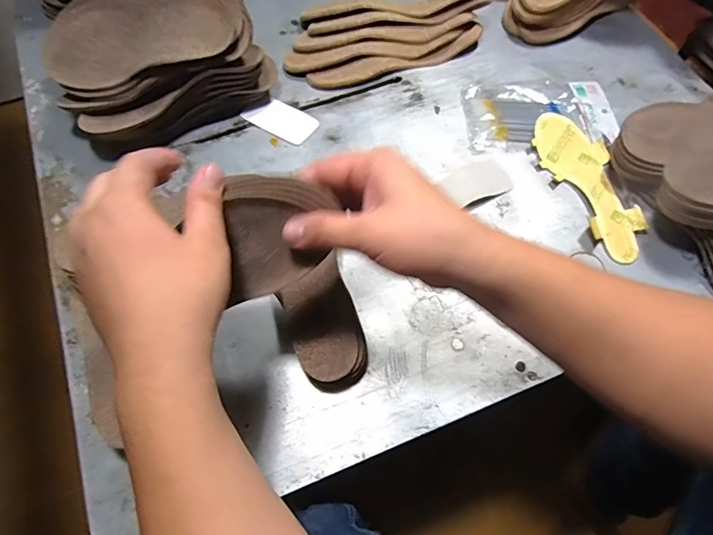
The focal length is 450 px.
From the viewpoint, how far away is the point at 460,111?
0.628 m

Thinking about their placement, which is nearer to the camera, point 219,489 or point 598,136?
point 219,489

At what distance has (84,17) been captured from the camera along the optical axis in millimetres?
564

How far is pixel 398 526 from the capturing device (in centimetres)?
80.1

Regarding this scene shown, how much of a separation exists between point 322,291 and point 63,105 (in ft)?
1.327

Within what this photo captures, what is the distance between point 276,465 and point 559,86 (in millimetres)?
613

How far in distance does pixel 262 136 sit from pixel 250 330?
0.278 metres

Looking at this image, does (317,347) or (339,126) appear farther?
(339,126)

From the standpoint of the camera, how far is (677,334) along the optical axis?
28.2cm

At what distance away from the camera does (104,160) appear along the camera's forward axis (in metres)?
0.610

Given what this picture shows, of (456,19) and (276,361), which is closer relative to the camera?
(276,361)

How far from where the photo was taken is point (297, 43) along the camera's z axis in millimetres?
674

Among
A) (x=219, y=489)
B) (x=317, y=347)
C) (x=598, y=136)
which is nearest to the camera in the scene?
(x=219, y=489)

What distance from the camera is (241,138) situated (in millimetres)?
620

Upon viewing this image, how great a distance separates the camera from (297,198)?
33.4cm

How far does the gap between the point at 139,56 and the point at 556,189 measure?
520 millimetres

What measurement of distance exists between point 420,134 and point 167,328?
0.459 meters

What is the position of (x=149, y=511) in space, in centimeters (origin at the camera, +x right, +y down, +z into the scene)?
(-11.5, 13.5, 23.8)

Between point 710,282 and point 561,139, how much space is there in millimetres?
242

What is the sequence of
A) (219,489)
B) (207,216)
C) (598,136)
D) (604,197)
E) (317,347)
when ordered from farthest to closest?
(598,136) → (604,197) → (317,347) → (207,216) → (219,489)

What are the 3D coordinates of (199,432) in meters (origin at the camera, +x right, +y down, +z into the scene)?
(-0.091, 0.096, 0.255)

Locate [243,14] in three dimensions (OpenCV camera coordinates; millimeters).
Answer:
(-127, -284, 540)

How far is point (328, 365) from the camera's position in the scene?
432 mm
